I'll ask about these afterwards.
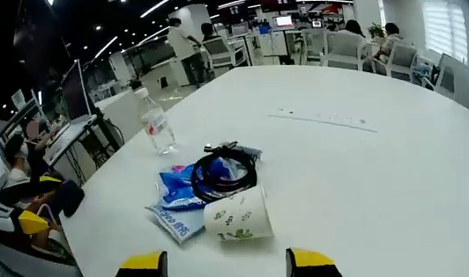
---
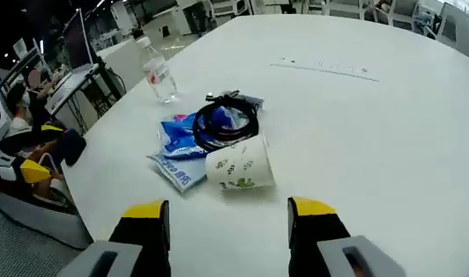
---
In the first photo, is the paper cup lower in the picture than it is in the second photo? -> yes
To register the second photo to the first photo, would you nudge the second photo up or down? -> down
